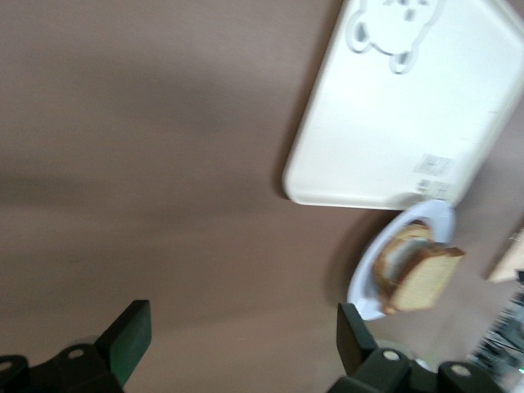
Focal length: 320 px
Along the approach direction, how far is the slice at pixel (422, 282) past the fingertips?
11.5 inches
Is the plate at pixel (366, 288) to the gripper's left or to its right?
right
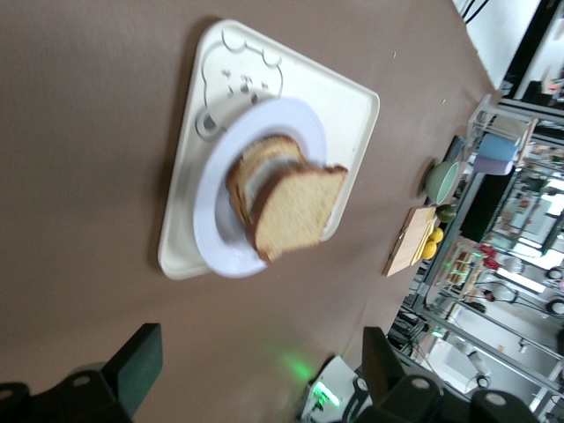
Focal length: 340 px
Along the approach direction, how far is the pale round plate at pixel (211, 228) past the fingertips?
8.3 inches
Is the pale round plate at pixel (211, 228) to the gripper's left or to its right?
left
